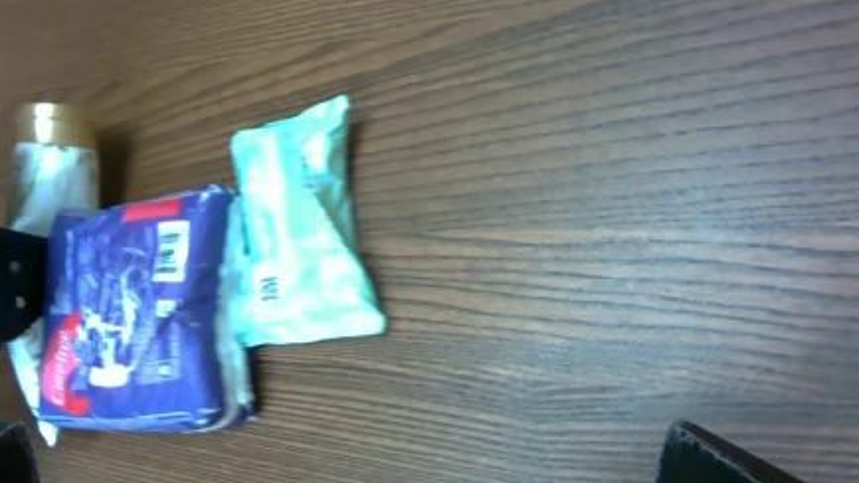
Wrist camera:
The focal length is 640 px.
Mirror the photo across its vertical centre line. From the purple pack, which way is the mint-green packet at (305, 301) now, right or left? left
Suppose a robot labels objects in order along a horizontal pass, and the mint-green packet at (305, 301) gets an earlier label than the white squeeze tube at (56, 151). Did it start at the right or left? right
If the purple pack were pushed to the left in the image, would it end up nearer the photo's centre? no
